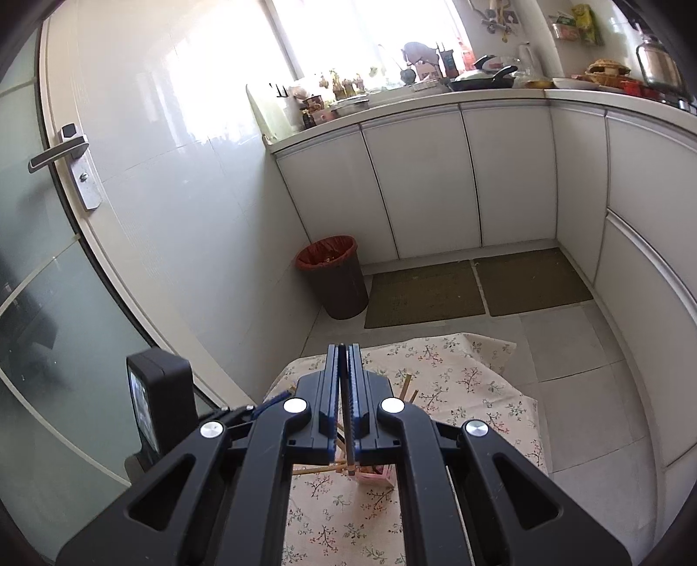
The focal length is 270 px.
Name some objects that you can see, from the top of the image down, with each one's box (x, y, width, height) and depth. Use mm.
1. black frying pan: [450, 65, 68, 26]; 741 mm
2. brown trash can: [295, 236, 74, 84]; 1024 mm
3. green floor mat: [475, 248, 117, 68]; 959 mm
4. green floor mat: [365, 261, 120, 67]; 1106 mm
5. floral tablecloth: [268, 334, 278, 232]; 451 mm

